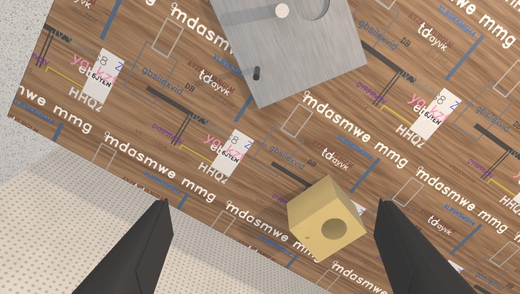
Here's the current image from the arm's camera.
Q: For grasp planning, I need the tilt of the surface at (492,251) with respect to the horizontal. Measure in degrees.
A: 0°
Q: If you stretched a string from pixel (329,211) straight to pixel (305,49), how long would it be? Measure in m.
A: 0.21 m
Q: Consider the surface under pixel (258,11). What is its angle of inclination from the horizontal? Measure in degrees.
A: 0°
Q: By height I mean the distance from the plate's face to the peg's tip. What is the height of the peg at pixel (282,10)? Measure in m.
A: 0.06 m
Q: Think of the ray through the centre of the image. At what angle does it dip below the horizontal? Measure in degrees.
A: 68°
